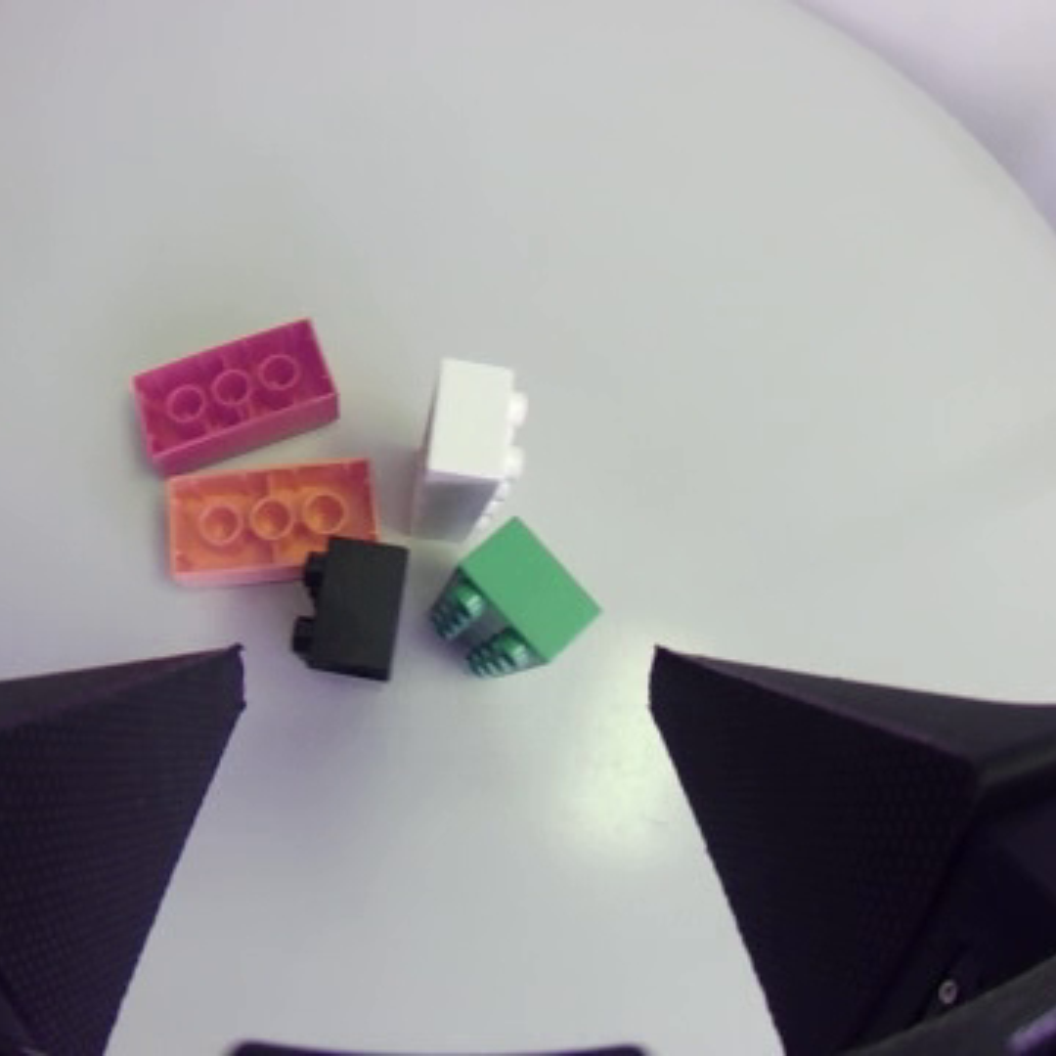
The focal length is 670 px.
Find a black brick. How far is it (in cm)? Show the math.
Pixel: (356, 605)
Endpoints: (338, 674), (362, 541)
Size in the image = √((362 − 338)² + (674 − 541)²) = 135 px
True size ≈ 3.1 cm
Distance = focal length × true size ÷ size in the image = 670 × 3.1 ÷ 135 = 15.4 cm
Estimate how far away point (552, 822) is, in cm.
19.4
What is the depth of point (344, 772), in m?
0.191
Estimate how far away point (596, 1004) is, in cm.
17.4
